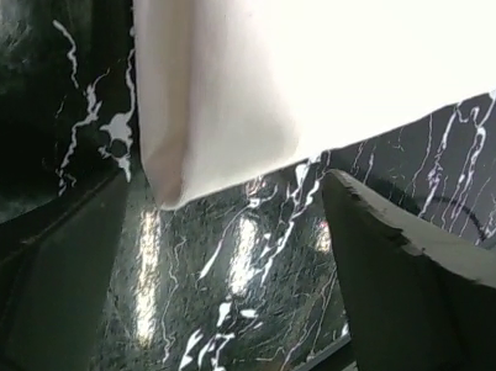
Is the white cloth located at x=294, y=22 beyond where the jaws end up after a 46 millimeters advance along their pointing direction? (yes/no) No
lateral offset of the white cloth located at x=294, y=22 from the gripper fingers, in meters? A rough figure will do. Right: 0.02 meters
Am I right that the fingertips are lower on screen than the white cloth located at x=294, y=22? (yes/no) Yes
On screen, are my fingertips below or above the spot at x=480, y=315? Above
